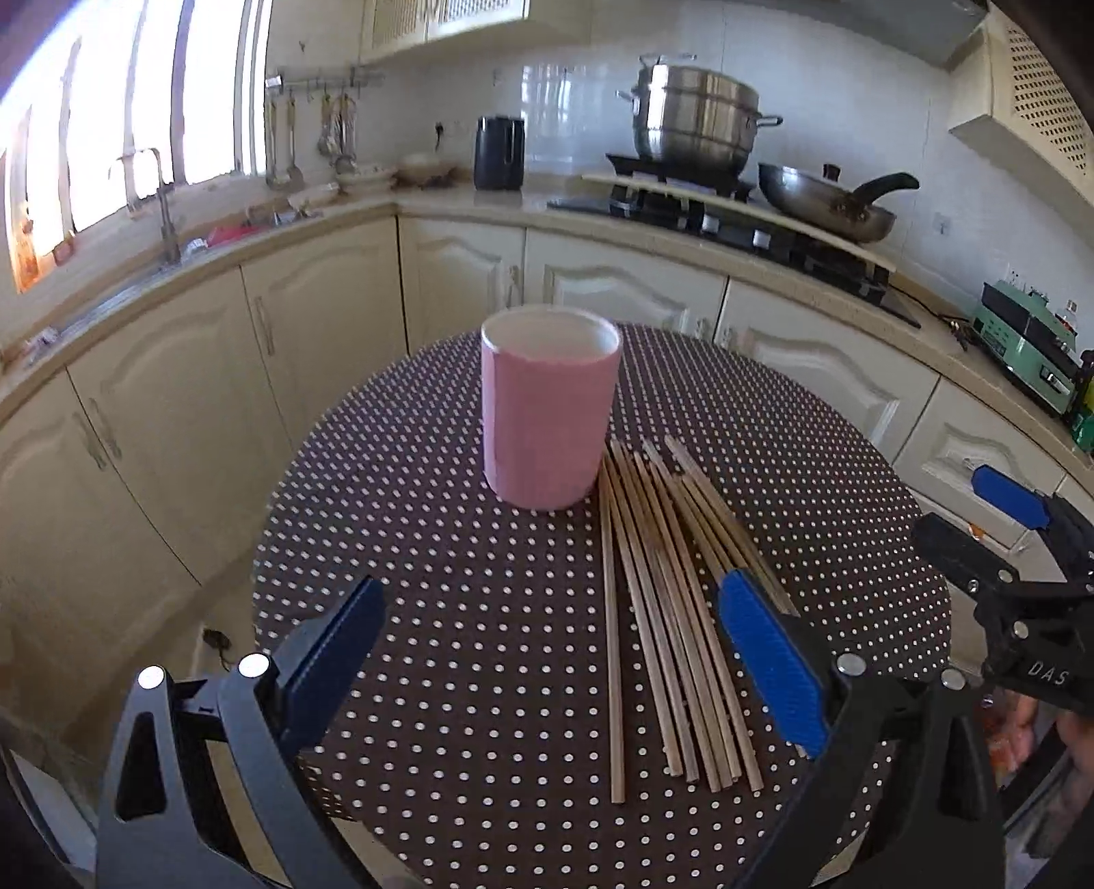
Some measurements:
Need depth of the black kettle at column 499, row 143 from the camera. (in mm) 876
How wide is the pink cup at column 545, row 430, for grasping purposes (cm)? 7
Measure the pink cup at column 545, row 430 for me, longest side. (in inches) 5
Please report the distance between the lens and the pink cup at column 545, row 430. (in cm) 23
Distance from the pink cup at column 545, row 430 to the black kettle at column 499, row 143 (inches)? 41
